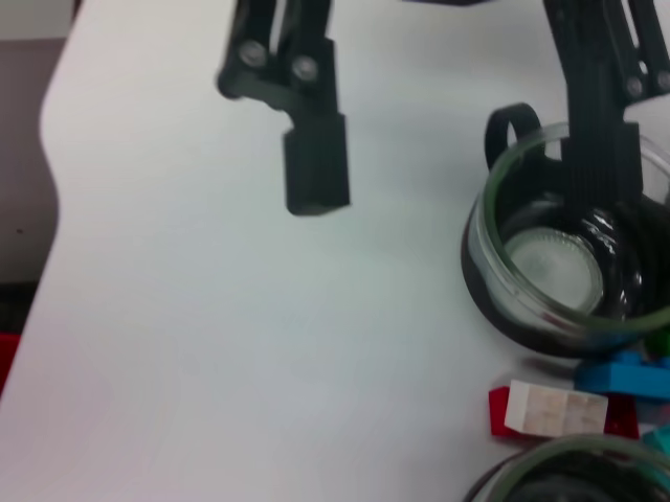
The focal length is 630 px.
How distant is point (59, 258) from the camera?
0.805ft

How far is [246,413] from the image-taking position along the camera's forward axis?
0.736 feet

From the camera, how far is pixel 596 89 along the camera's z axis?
0.160 meters

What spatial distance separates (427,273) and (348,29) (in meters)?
0.125

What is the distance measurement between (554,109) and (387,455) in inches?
6.51

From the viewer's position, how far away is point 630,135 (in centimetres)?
16.1

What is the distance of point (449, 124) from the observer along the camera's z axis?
0.276m

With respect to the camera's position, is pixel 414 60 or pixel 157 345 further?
pixel 414 60

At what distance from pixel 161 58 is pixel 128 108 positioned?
3.0 cm

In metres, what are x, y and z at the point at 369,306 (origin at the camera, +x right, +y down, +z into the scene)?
(0.010, 0.020, 0.242)

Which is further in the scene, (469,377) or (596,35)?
(469,377)

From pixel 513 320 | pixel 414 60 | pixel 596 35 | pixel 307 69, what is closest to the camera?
pixel 307 69

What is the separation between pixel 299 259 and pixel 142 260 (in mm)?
60

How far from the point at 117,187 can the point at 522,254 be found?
16.5cm

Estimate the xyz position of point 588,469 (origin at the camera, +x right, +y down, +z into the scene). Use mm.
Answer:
(75, 65, 194)

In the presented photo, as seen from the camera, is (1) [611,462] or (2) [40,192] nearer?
(1) [611,462]

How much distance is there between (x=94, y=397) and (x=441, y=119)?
17.7 cm

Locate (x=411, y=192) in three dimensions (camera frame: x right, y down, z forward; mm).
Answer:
(29, -26, 262)

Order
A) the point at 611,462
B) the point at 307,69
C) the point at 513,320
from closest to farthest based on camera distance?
1. the point at 307,69
2. the point at 611,462
3. the point at 513,320

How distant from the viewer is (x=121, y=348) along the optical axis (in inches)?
9.13

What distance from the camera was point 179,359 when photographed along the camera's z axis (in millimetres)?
231

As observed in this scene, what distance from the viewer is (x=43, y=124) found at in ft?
0.883

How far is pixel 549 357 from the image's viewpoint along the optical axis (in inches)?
9.28
